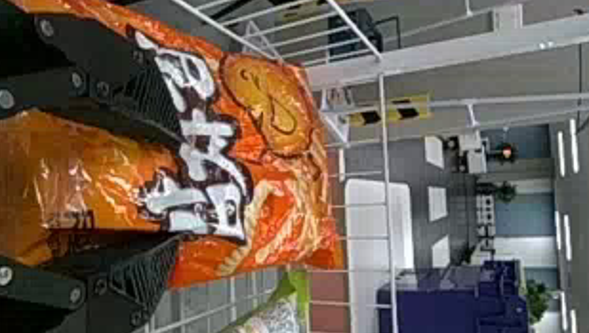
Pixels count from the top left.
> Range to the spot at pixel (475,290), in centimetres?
84.2 centimetres
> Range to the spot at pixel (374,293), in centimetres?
97.7 centimetres
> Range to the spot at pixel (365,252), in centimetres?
99.6 centimetres
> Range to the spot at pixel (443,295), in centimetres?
87.4 centimetres
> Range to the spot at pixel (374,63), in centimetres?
34.3 centimetres
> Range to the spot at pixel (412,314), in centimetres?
91.2 centimetres
